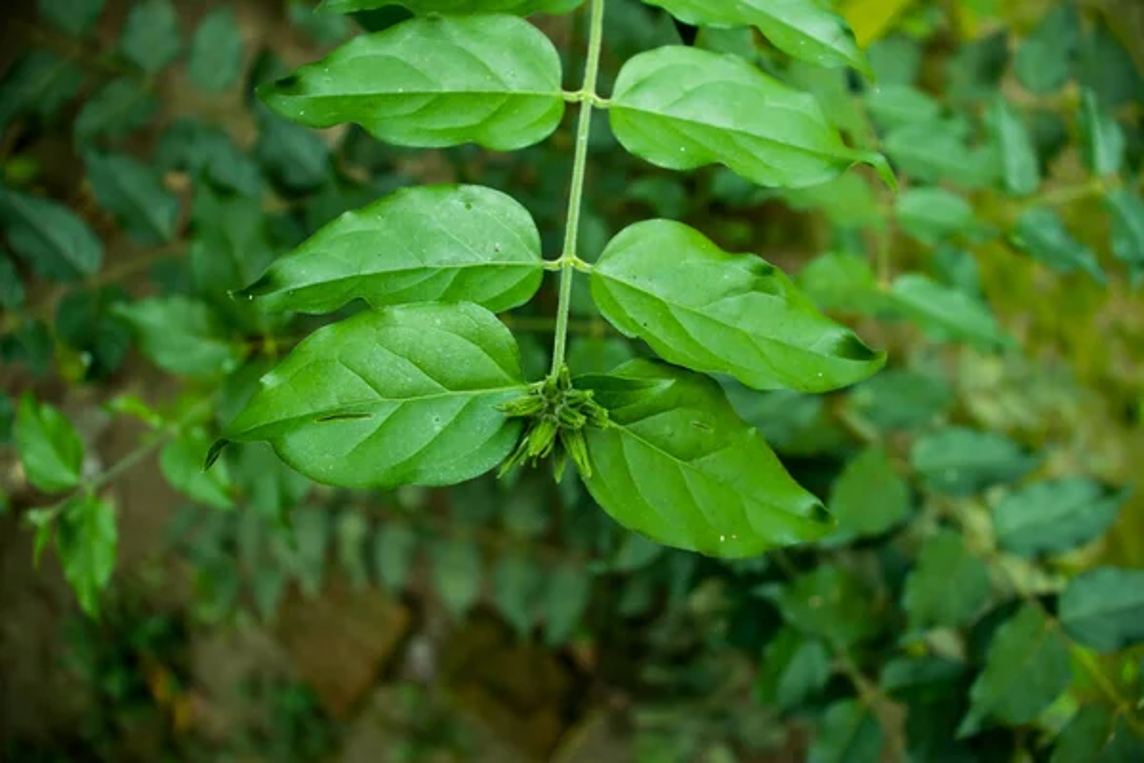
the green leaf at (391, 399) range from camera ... 27.6 cm
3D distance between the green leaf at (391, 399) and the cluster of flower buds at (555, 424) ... 3.8 cm
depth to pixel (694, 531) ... 27.8 cm
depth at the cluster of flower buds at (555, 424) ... 28.4 cm
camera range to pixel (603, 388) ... 28.6 cm
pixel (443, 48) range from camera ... 29.4 cm
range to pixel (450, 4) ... 29.8 cm
